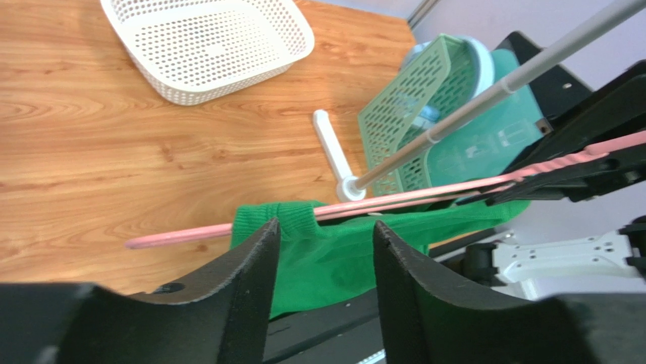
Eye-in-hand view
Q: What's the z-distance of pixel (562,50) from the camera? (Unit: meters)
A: 0.320 m
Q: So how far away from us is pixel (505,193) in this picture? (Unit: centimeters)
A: 24.8 cm
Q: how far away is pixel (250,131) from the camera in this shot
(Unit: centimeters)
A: 63.7 cm
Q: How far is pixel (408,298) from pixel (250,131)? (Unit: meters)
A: 0.595 m
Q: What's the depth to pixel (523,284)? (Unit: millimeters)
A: 859 mm
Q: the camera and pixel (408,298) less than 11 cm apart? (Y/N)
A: Y
